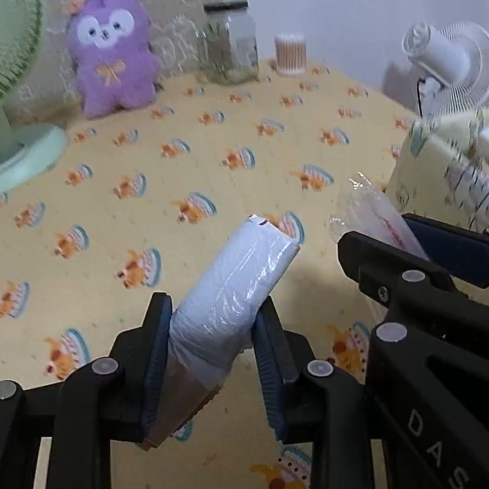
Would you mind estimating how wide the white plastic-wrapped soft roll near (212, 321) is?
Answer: 24 millimetres.
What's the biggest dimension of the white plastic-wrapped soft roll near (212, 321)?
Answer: 57 millimetres.
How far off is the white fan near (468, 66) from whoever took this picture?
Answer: 548 millimetres.
